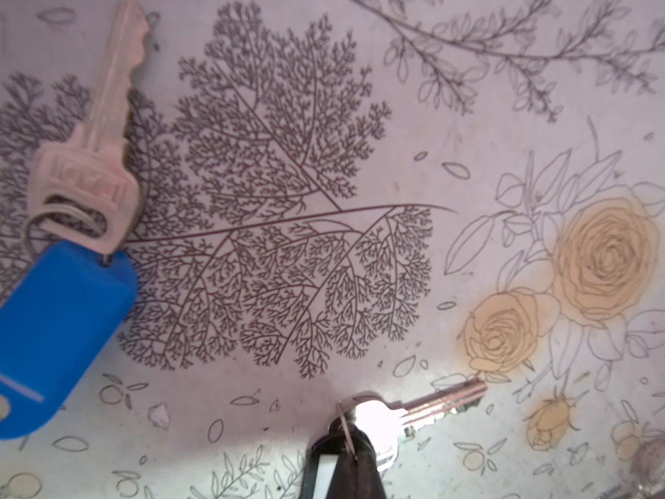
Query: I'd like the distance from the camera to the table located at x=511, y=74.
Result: Around 92 mm.
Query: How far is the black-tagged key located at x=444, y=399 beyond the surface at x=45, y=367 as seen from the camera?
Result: Roughly 22 mm farther from the camera.
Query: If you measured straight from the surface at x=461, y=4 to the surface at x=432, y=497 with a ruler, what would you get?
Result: Roughly 142 mm.
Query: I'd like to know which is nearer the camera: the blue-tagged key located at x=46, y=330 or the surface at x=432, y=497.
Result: The blue-tagged key located at x=46, y=330.
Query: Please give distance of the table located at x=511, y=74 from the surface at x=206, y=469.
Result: My estimate is 139 mm.
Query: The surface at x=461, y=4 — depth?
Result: About 89 mm from the camera.
